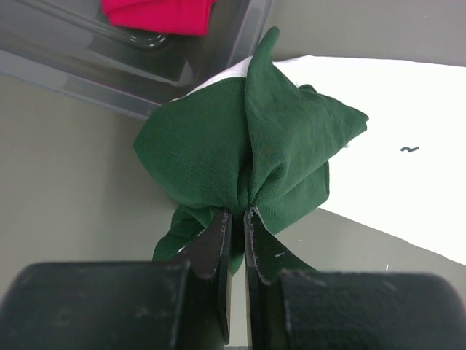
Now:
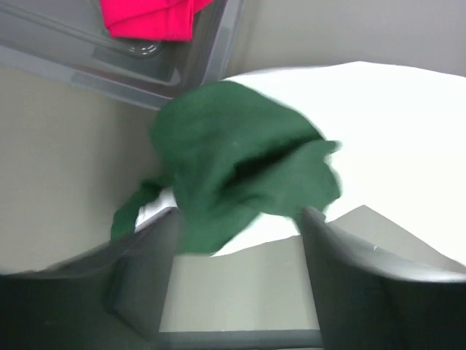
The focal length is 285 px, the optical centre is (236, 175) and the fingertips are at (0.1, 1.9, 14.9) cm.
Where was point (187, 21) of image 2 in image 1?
[203, 13]
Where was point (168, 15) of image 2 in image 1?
[180, 4]
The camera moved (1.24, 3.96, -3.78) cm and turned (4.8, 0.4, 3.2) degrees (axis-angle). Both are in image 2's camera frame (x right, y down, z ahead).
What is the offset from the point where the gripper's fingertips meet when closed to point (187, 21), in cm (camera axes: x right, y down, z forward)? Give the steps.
In image 1: (203, 13)
Lens distortion: small
Corrected for the turn = (203, 13) rotated by (-4.8, -0.4, -3.2) degrees = (194, 45)
Shift in y = 45 - 21 = 24 px
Pixels from centre = 45 - 175 = -130 px
Depth = (focal length × move down - pixels from centre × move ahead) / shift = (285 × 3.96 - (-130) × (-3.78)) / 24 = (1128.6 - 491.4) / 24 = 637.2 / 24 = 26.6 cm
Right of the camera = (x - centre x) × depth / focal length = (187 - 236) × 26.6 / 285 = -4.6 cm
Down from the camera = (y - centre y) × depth / focal length = (21 - 175) × 26.6 / 285 = -14.4 cm
From the fingertips = (right, down, depth) - fingertips = (-4.6, -14.4, 26.6) - (0.1, 1.9, 14.9) = (-4.7, -16.3, 11.7) cm
If I closed now, would that point be between the fingertips? no
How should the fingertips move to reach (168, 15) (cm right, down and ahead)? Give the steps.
In image 1: (180, 4)
Lens distortion: small
Corrected for the turn = (180, 4) rotated by (-4.8, -0.4, -3.2) degrees = (172, 38)
Shift in y = 38 - 15 = 23 px
Pixels from centre = 38 - 175 = -137 px
Depth = (focal length × move down - pixels from centre × move ahead) / shift = (285 × 3.96 - (-137) × (-3.78)) / 23 = (1128.6 - 517.86) / 23 = 610.74 / 23 = 26.6 cm
Right of the camera ≈ -6.4 cm
Down from the camera ≈ -15.1 cm
From the fingertips = (right, down, depth) - fingertips = (-6.4, -15.1, 26.6) - (0.1, 1.9, 14.9) = (-6.5, -17.0, 11.7) cm
If I closed now, would that point be between the fingertips? no
